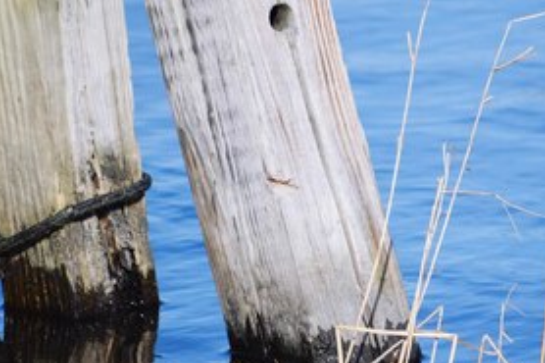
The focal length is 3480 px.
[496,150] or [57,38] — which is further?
[496,150]

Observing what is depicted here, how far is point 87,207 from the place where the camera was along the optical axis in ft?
39.5

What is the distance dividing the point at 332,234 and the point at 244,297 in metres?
0.49

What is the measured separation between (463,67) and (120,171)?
805cm

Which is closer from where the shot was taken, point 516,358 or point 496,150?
point 516,358

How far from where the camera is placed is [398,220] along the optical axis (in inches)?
633

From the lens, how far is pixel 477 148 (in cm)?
1780

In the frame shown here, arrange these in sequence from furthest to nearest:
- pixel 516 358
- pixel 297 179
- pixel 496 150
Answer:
pixel 496 150 → pixel 516 358 → pixel 297 179

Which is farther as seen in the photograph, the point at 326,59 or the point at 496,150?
the point at 496,150

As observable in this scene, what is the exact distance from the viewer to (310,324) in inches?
451

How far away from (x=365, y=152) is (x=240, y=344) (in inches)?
34.6

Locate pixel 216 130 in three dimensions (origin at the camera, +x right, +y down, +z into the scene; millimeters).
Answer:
(-179, -163, 11159)

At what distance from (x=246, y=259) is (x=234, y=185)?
0.99 ft

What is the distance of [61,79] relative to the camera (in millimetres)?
11824

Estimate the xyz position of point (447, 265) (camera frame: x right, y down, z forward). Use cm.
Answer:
(75, 36, 1491)

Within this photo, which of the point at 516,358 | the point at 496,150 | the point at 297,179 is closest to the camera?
the point at 297,179

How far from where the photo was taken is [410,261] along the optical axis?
15.1m

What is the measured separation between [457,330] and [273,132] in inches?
110

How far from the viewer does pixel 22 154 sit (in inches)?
475

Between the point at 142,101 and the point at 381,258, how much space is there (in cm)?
836

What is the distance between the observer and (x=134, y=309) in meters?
12.9

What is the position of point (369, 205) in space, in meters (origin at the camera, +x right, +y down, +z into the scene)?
(0.32, 0.08, 11.37)

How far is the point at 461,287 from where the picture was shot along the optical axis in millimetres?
14447
